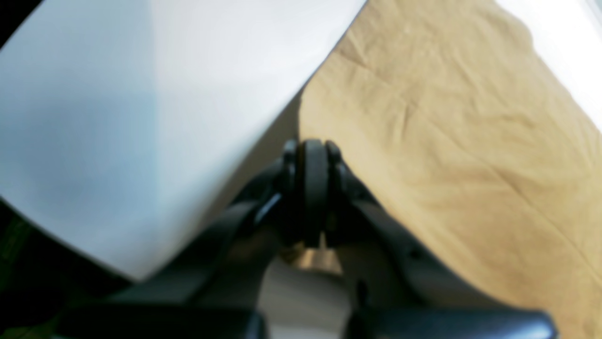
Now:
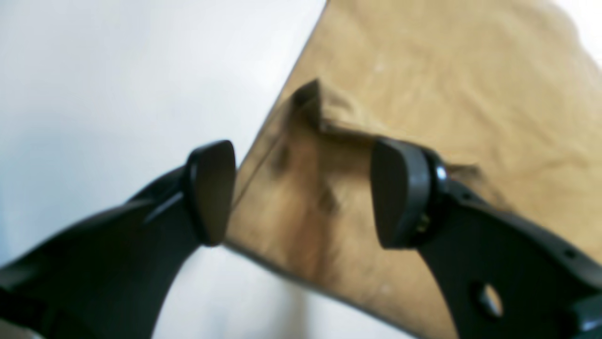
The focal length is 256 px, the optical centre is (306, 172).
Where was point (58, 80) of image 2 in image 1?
out of view
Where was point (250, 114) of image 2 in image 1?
[325, 40]
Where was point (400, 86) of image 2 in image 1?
[418, 47]
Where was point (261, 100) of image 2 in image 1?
[333, 32]
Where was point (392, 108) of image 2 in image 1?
[412, 58]
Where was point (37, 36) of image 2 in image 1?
out of view
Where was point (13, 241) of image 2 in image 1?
[158, 82]
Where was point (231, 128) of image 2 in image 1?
[313, 45]
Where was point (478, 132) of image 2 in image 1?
[463, 87]
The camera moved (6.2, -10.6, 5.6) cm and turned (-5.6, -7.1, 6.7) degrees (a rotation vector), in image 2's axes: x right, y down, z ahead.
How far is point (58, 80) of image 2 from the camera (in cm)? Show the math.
In image 1: out of view, so can't triangulate
Estimated depth ≈ 13.7 cm
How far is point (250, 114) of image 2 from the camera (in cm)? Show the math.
In image 1: (325, 40)
Lens distortion: small
Corrected for the turn = (325, 40) rotated by (5.6, 7.1, -6.7) degrees = (341, 1)
Shift in y = 1 - 114 = -113 px
Pixels from centre = 1 - 172 = -171 px
Depth = (focal length × move down - pixels from centre × move ahead) / shift = (256 × (-10.6) - (-171) × 5.6) / (-113) = (-2713.6 - (-957.6)) / (-113) = -1756 / (-113) = 15.5 cm
